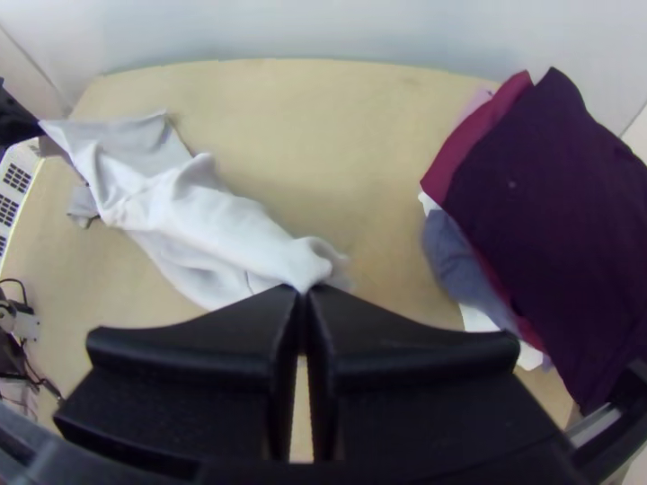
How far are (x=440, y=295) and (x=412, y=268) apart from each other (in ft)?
0.157

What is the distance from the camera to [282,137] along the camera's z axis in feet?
1.473

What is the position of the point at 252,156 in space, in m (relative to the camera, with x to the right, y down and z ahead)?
(-0.108, -0.129, 0.447)

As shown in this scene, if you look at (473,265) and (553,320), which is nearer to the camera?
(553,320)

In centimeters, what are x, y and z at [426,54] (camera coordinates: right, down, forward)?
(20.1, -34.7, 48.0)

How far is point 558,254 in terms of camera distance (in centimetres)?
19.3

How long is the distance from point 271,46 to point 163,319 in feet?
1.807

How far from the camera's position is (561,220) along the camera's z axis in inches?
7.54

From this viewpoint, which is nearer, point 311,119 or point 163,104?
point 311,119

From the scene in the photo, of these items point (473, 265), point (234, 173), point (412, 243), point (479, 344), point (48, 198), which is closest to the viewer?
point (479, 344)

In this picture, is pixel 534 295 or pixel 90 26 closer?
pixel 534 295

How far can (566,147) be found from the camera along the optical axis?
19.0cm

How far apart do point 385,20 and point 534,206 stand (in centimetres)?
42.8

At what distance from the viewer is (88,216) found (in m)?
0.468

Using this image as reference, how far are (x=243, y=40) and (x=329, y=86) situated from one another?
24.8 cm

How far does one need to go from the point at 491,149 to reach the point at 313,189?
24.4cm

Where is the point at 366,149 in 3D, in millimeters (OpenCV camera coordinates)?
(62, -130, 421)

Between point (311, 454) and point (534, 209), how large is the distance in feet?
1.134

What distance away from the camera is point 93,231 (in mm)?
457

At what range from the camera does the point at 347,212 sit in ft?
1.301

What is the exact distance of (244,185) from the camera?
0.433 m

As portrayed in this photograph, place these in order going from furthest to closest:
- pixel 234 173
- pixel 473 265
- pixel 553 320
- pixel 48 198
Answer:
pixel 48 198 → pixel 234 173 → pixel 473 265 → pixel 553 320

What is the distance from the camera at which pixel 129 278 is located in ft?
1.359
